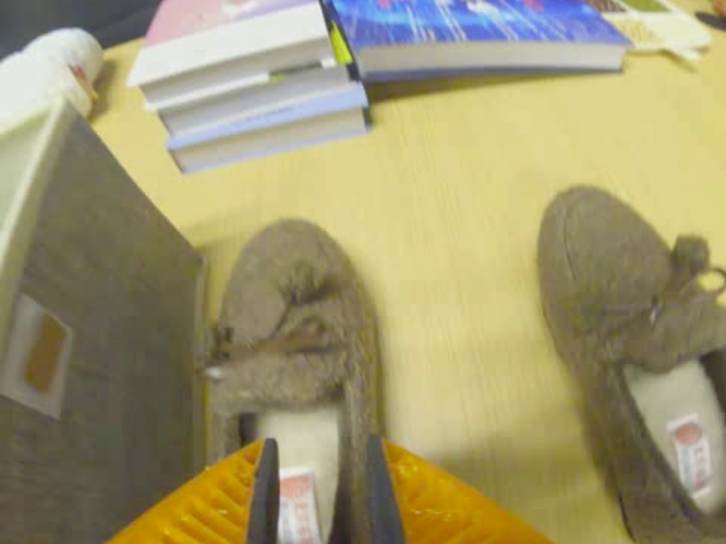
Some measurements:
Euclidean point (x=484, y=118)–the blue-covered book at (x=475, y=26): 9.6 cm
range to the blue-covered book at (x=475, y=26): 36.7 cm
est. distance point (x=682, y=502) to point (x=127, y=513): 22.6 cm
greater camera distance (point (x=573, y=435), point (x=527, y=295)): Point (x=527, y=295)
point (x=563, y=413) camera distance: 24.2 cm
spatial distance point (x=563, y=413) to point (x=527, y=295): 8.4 cm
